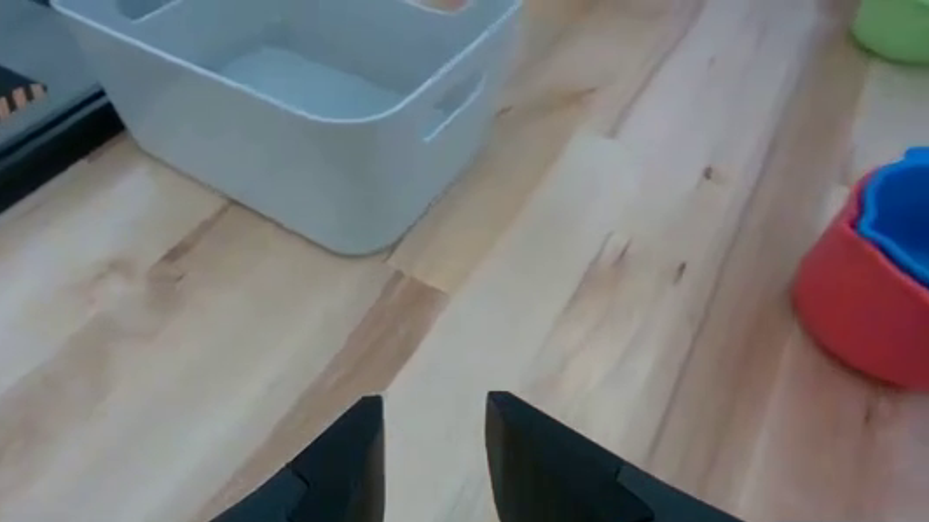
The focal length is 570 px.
**Question:** Which half of the picture (left or right) would you mask so that the part of the basket at 283,128 stays visible?
**Answer:** right

**Question:** If this photo were printed as a transparency, would the red cup at 861,304 appear on the right or left when viewed face-down?
**Answer:** left

